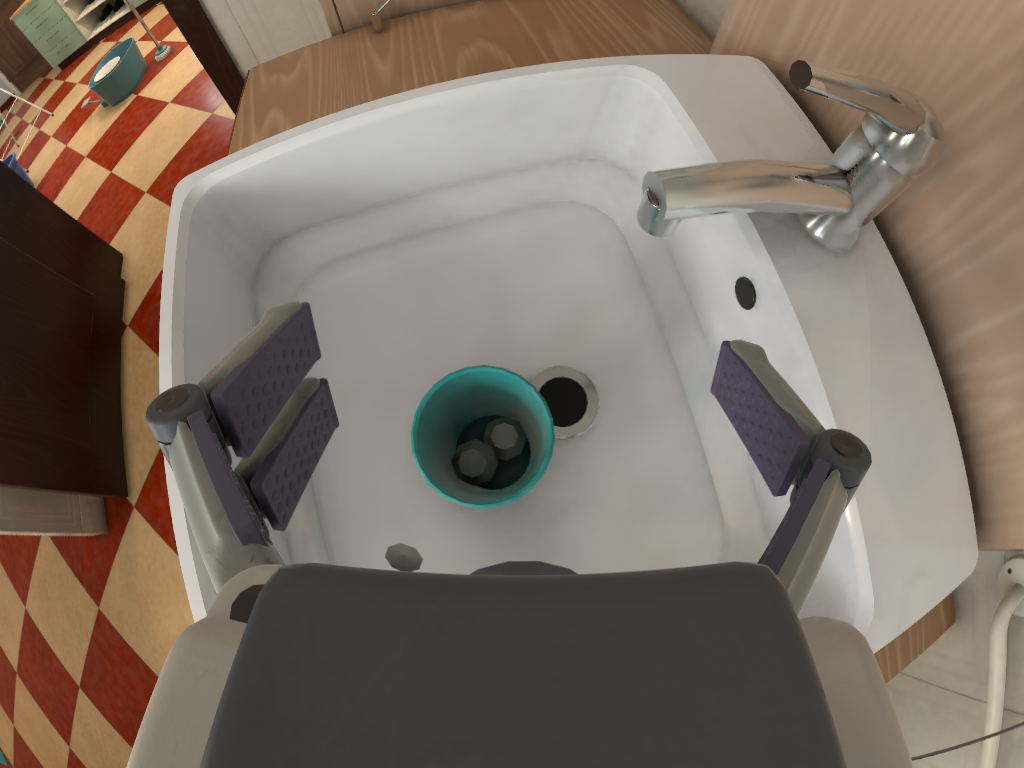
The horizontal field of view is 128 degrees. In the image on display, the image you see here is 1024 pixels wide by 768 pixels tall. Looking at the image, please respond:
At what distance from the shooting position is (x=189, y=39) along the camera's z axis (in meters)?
0.620

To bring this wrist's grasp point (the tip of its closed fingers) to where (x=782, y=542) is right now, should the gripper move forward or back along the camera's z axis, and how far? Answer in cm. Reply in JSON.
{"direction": "back", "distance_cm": 6.7}

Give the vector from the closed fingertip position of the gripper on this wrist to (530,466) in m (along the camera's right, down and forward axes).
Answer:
(0.010, 0.059, 0.163)

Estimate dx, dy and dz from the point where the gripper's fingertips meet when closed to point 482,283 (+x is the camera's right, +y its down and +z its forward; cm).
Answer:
(-2.6, -7.4, 22.2)

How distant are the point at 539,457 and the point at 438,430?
63mm

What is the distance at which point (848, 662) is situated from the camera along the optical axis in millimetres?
32

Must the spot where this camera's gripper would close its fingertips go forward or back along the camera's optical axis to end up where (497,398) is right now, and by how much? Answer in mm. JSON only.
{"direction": "forward", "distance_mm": 153}

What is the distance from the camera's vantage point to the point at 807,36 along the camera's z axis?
9.61 inches

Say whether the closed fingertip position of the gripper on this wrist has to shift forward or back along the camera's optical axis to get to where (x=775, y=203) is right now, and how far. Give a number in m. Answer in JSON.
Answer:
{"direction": "forward", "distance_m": 0.054}

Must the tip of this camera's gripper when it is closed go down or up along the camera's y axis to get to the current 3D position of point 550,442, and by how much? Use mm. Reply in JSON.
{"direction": "down", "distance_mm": 35}

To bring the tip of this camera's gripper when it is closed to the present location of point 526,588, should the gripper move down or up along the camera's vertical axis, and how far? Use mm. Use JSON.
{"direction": "down", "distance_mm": 16}

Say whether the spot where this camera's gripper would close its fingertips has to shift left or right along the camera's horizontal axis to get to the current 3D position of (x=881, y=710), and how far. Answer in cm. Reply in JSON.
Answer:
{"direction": "right", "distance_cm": 3.4}

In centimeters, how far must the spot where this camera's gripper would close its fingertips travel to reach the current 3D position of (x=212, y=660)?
11.0

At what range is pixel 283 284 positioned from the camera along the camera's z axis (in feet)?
1.148

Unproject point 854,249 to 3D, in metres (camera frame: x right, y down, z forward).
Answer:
(0.229, -0.090, 0.237)

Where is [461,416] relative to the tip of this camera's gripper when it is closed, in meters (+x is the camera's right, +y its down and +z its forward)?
(-0.036, 0.027, 0.169)

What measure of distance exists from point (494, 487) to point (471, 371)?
11.2 cm

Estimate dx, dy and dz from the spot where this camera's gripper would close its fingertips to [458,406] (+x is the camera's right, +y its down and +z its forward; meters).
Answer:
(-0.036, 0.020, 0.149)

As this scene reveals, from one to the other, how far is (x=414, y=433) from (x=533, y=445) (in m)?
0.097

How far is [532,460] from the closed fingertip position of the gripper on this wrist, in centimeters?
17.6
